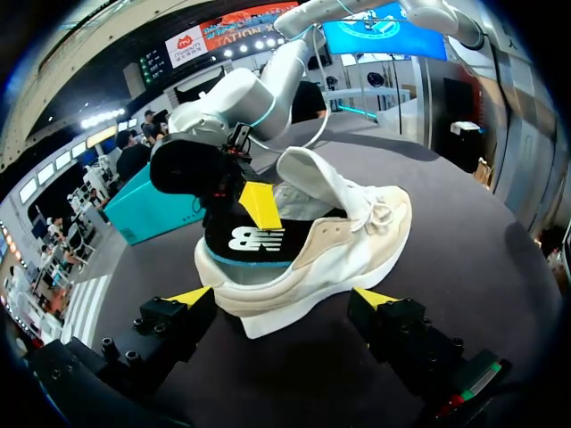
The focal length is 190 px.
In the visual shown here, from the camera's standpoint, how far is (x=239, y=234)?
6.42 inches

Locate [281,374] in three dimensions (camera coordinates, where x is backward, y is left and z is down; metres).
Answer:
(-0.149, 0.002, 0.164)

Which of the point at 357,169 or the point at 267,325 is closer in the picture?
the point at 267,325

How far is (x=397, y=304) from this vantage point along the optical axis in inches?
2.63

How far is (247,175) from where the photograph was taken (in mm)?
164

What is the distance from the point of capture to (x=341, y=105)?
4.24m

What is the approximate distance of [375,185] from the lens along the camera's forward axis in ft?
1.15

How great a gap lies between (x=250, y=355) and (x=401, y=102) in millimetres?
2932

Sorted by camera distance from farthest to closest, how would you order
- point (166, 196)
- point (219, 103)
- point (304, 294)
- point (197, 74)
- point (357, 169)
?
point (197, 74) → point (357, 169) → point (166, 196) → point (219, 103) → point (304, 294)

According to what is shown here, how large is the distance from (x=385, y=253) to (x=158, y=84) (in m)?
7.53

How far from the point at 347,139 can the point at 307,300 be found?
0.56 m

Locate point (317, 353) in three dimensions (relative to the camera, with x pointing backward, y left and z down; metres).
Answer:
(-0.160, -0.036, 0.142)

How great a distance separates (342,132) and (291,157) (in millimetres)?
605

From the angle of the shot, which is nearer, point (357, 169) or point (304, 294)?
point (304, 294)

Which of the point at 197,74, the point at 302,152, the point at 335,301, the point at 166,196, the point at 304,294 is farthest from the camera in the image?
the point at 197,74

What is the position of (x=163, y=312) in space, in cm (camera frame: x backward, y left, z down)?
(-5.8, 4.9, 3.8)

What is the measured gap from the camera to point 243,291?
146 mm

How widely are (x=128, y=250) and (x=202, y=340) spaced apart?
0.41 meters

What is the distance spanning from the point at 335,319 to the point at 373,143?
530 millimetres

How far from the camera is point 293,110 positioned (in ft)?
4.33

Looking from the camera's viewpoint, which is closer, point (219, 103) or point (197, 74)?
point (219, 103)

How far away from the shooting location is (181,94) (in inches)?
182.41

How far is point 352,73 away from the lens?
3.24 metres
